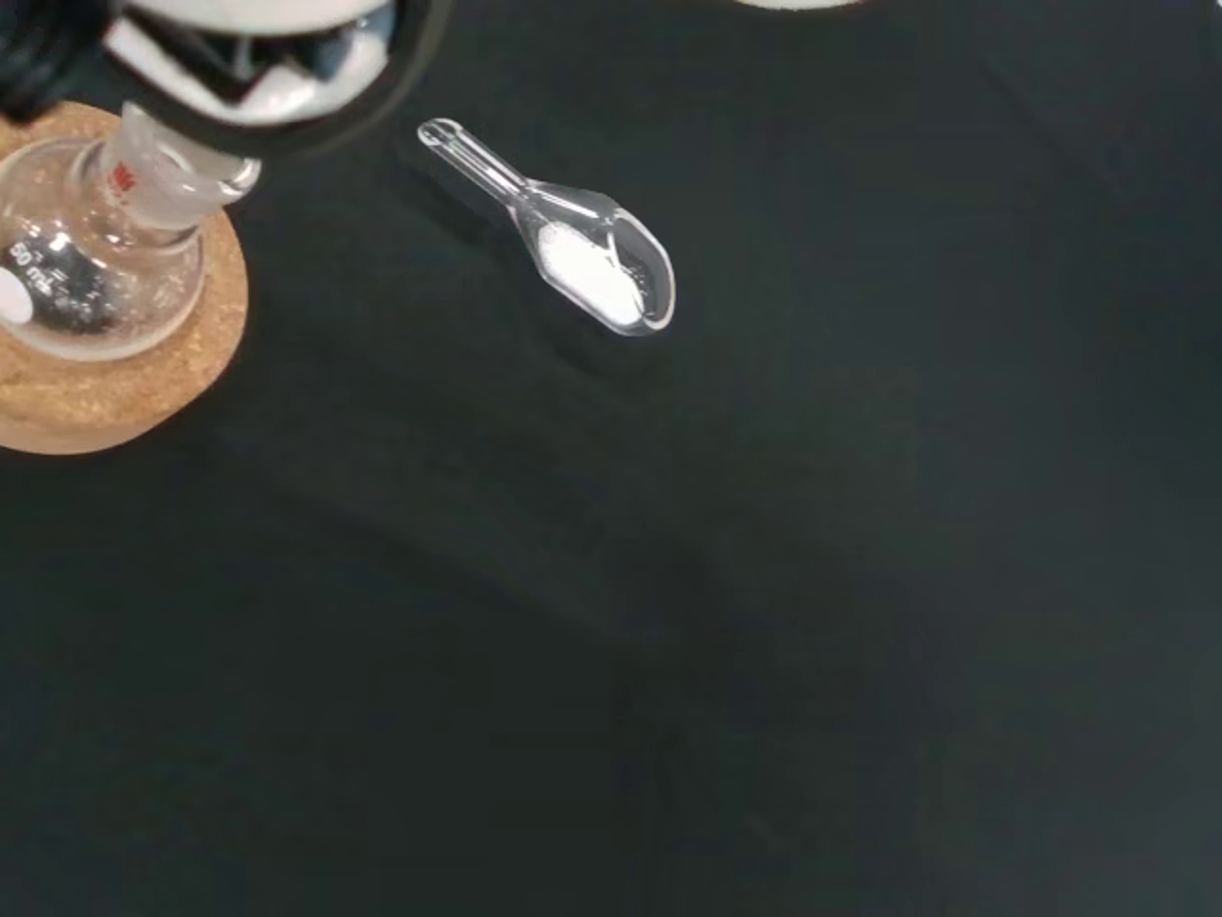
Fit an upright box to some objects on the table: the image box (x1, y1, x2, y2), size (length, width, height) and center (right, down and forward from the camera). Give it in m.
1. clear plastic scoop: [418, 118, 676, 336], [0.102, 0.026, 0.023], [-0.018, -0.076, 0.389] m

